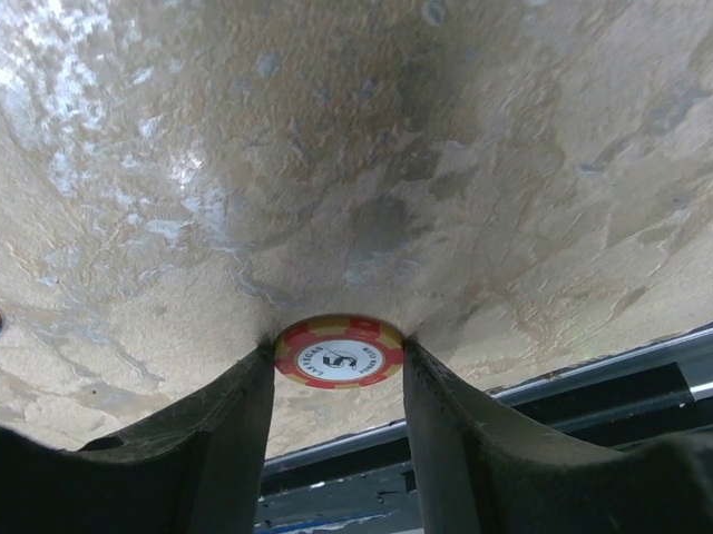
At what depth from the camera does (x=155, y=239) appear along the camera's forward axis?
10.7 centimetres

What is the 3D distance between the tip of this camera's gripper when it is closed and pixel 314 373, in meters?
0.01

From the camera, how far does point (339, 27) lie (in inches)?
2.85

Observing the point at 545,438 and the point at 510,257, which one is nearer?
the point at 545,438

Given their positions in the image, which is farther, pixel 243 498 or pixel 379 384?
pixel 379 384

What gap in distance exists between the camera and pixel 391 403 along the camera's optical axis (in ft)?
0.59

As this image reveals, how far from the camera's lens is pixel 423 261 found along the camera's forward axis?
117 mm

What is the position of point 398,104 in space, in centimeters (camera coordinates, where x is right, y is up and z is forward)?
(0.7, 2.8, 8.3)

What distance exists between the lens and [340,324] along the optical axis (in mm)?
135

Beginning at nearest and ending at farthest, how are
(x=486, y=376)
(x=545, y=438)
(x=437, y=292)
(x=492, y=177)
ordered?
(x=545, y=438) → (x=492, y=177) → (x=437, y=292) → (x=486, y=376)

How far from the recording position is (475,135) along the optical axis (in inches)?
3.49

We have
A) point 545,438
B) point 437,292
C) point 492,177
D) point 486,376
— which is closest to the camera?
point 545,438

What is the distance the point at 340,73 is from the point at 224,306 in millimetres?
72

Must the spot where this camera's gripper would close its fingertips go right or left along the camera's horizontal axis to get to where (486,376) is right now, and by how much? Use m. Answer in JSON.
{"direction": "right", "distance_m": 0.051}

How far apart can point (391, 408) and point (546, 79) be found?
0.446 ft

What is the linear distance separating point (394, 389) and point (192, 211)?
102 mm

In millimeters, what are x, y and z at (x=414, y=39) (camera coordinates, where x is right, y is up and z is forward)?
(9, 35, 75)

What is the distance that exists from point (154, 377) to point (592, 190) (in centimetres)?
14.0

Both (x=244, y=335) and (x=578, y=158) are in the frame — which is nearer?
(x=578, y=158)

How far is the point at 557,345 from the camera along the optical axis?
0.15m

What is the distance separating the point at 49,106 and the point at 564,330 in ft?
0.46

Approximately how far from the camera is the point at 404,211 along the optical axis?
103mm

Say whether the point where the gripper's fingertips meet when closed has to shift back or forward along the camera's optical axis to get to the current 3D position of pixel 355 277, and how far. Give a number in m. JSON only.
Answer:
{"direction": "back", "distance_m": 0.027}

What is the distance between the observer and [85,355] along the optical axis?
145 mm

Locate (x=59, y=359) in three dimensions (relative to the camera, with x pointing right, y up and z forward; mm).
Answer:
(-93, -29, 147)

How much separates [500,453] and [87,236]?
9.4 cm

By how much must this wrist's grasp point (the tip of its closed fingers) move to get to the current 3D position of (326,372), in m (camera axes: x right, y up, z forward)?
(-0.003, -0.005, 0.005)
